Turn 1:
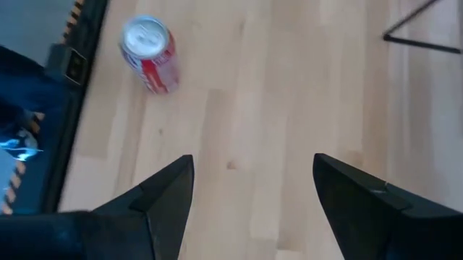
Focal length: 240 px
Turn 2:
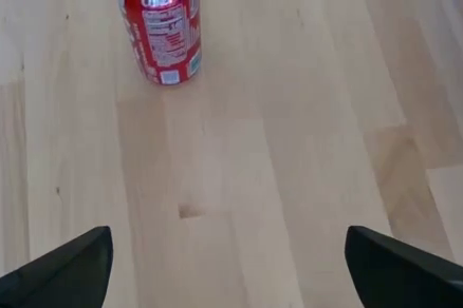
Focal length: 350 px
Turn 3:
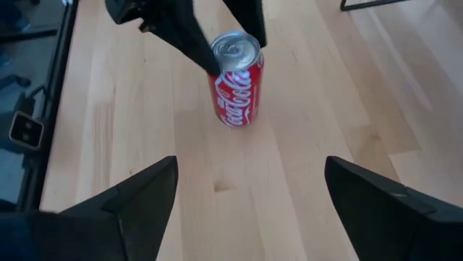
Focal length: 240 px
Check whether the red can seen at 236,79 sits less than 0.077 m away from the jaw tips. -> No.
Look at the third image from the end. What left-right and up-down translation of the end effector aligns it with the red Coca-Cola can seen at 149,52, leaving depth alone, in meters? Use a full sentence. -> To center the red Coca-Cola can seen at 149,52 on the tool axis, the gripper moves 0.106 m left and 0.045 m up.
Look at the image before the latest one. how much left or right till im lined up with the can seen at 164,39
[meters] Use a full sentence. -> To line the gripper up with the can seen at 164,39, it needs to move 0.039 m left.
